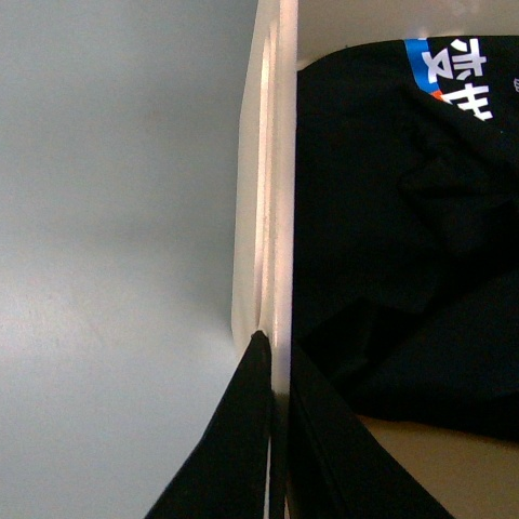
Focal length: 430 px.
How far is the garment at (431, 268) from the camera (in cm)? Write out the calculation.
Real size ≈ 23.5 cm
Opposite edges: (431, 38), (431, 423)
Apparent size = 423 - 38 = 385 px
Distance = focal length · real size / apparent size = 430 · 23.5 / 385 = 26.2 cm
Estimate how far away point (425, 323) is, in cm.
25.7
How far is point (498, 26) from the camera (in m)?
0.256
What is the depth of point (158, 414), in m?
0.303
